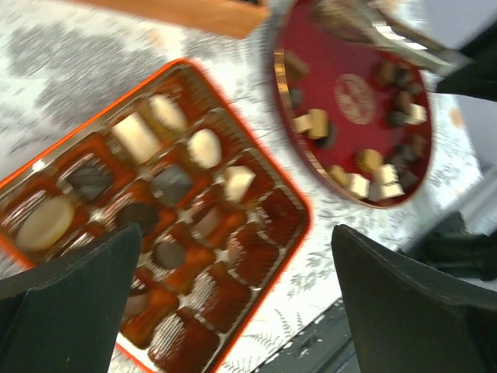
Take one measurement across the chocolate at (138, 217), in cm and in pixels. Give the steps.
Physical span ≈ 2.8 cm
Edges: (121, 209), (156, 225)
Apparent span = √((156 - 121)² + (225 - 209)²) = 38 px
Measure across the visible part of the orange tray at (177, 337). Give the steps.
Physical span ≈ 18.1 cm
Edges: (76, 129), (242, 332)
Apparent span = √((242 - 76)² + (332 - 129)²) = 262 px
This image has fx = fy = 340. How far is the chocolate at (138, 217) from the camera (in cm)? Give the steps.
Distance from the camera = focal length × physical span / apparent span = 340 × 2.8 / 38 = 25.1 cm
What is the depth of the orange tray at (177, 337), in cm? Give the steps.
Distance from the camera = focal length × physical span / apparent span = 340 × 18.1 / 262 = 23.5 cm
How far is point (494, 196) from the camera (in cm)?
64.3
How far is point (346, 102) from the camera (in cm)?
44.4
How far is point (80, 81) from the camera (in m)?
0.27
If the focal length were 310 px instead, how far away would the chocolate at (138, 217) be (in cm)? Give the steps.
Distance from the camera = focal length × physical span / apparent span = 310 × 2.8 / 38 = 22.8 cm
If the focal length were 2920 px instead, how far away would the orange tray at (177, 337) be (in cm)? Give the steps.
Distance from the camera = focal length × physical span / apparent span = 2920 × 18.1 / 262 = 201.7 cm
